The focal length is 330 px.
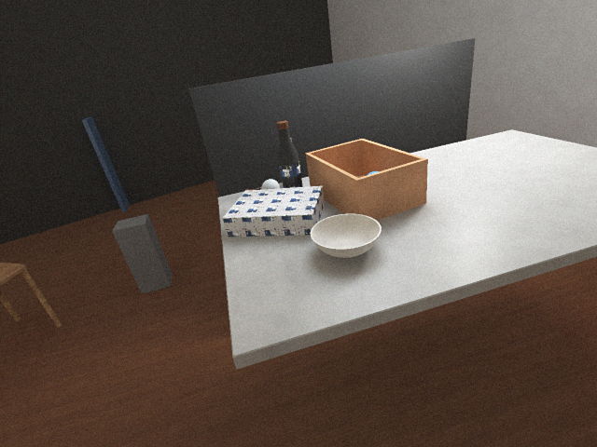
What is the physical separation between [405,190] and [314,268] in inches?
12.62

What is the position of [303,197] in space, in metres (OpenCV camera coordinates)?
(0.013, -0.067, 0.869)

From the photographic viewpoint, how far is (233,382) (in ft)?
5.03

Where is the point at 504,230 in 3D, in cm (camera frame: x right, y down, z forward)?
(43.6, 1.5, 70.1)

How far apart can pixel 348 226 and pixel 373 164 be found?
340mm

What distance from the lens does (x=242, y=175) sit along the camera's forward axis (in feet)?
4.53

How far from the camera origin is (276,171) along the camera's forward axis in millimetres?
1412

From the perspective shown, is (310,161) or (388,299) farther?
(310,161)

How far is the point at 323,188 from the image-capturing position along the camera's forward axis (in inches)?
37.69

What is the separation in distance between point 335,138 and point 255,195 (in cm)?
62.2

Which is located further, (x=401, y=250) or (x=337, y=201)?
(x=337, y=201)

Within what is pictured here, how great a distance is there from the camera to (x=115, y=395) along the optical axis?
5.140 ft

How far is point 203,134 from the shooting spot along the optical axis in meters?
1.28

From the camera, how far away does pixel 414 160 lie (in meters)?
0.84

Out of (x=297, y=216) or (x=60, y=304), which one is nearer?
(x=297, y=216)

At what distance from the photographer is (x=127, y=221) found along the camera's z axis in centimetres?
212.3

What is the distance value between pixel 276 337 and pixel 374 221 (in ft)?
1.11
